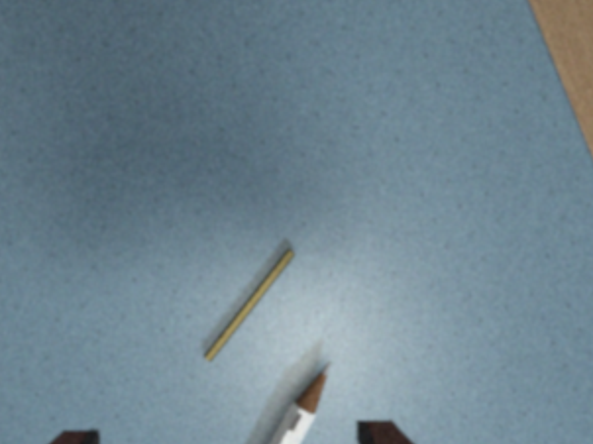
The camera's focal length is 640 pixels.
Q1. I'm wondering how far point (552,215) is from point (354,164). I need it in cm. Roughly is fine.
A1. 8 centimeters

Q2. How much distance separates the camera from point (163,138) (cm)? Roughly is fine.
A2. 23 centimeters

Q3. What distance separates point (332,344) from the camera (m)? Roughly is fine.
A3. 0.24 meters

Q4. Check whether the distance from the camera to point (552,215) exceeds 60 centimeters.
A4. no

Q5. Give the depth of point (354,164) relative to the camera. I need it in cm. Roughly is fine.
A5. 24 centimeters

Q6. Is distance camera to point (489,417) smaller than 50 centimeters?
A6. yes

